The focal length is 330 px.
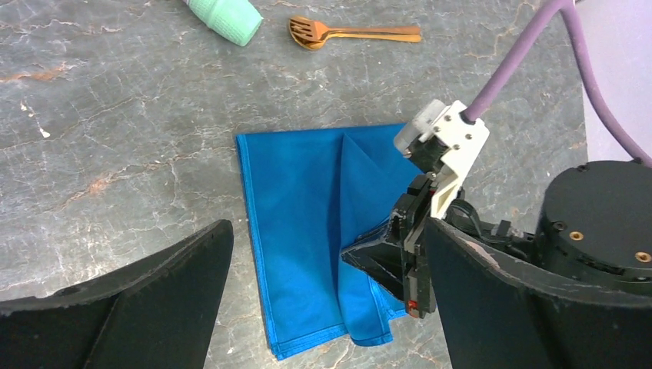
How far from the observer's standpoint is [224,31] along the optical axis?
319 mm

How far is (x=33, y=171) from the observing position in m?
0.268

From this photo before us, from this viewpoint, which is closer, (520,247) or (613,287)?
(613,287)

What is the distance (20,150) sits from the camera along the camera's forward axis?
0.870 ft

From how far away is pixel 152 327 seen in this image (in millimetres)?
82

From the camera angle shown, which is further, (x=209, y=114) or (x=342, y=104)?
(x=342, y=104)

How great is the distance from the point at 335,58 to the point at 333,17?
0.172 feet

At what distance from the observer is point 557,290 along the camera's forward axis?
0.071 m

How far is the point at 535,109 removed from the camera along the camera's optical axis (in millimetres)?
599

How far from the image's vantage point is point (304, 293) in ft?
1.212

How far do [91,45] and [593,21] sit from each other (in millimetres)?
893

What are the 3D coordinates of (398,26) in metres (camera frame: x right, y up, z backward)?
(0.093, 0.220, -0.457)

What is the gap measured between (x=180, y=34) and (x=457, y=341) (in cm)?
35.2

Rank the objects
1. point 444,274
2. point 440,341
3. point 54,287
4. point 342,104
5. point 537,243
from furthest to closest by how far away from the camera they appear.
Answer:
point 440,341 → point 342,104 → point 54,287 → point 537,243 → point 444,274

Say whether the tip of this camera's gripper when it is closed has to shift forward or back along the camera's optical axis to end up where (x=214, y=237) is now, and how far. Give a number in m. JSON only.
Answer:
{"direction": "back", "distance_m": 0.024}

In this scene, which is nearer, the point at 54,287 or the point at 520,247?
the point at 520,247

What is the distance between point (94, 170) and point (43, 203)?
1.75 inches

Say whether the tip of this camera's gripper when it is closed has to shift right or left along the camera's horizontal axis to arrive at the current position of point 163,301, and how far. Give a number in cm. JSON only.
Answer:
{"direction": "left", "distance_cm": 4.2}

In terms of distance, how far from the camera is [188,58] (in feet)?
1.076

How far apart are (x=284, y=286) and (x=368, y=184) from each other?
14.6 cm

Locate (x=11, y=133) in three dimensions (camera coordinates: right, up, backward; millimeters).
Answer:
(-256, 42, -263)

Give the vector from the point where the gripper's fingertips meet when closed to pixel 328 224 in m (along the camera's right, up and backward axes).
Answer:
(-0.001, -0.026, -0.239)

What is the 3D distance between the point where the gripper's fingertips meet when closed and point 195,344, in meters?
0.068

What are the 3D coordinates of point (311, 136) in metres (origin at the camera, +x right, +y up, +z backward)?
(-0.023, 0.056, -0.382)

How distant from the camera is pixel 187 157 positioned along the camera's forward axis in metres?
0.323

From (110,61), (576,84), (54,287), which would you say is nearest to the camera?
(54,287)

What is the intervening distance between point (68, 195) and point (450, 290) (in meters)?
0.311
